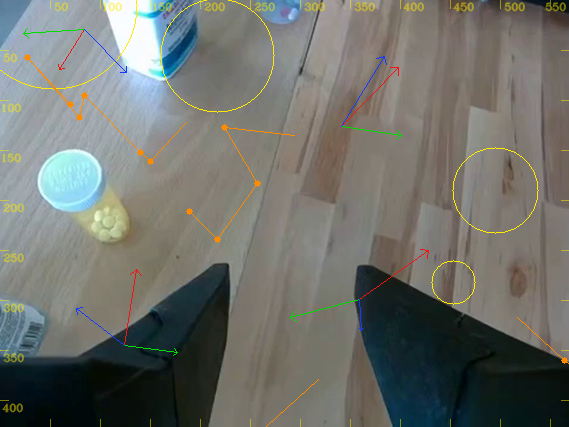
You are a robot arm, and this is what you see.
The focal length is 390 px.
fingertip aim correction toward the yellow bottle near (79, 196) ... 8.8 centimeters to the left, 0.9 centimeters up.
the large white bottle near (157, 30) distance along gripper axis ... 14.0 centimeters.
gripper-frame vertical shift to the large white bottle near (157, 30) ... 8.1 centimeters up.
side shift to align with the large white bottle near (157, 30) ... 7.1 centimeters to the left.
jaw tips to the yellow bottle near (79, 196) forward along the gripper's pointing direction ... 5.7 centimeters.
